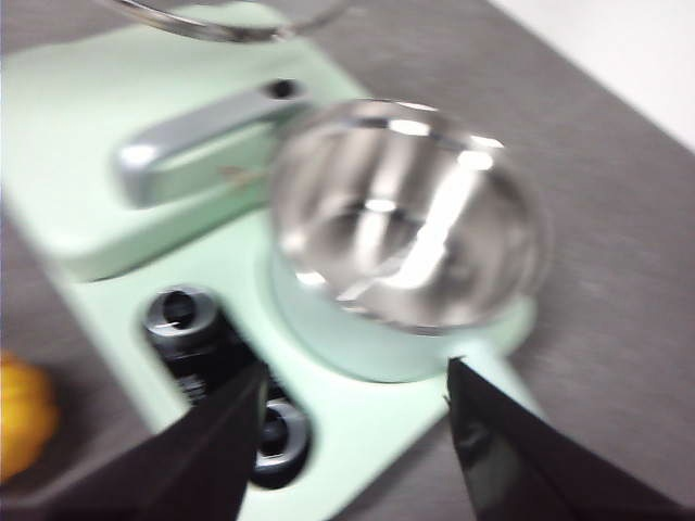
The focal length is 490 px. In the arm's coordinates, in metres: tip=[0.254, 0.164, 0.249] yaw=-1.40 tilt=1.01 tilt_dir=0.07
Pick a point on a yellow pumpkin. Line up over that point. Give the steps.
Yellow pumpkin: at (29, 411)
Where the gripper would land: (302, 505)
Offset right in the picture ~ -0.154 m
Offset up in the picture ~ 0.043 m
Picture right, in the arm's axes = (cos(yaw), sin(yaw)) = (cos(-1.40), sin(-1.40)) = (0.170, -0.985)
Picture up, in the arm's axes = (-sin(yaw), cos(yaw)) = (0.985, 0.170)
Move = offset right * picture right + offset up * picture up = -0.154 * (0.170, -0.985) + 0.043 * (0.985, 0.170) = (0.016, 0.159) m
New position = tip + move = (0.254, 0.164) + (0.016, 0.159) = (0.270, 0.323) m
Distance to move = sqrt(0.016**2 + 0.159**2) = 0.160 m
Lined up before moving (within 0.02 m)? 0.160 >= 0.02, so no
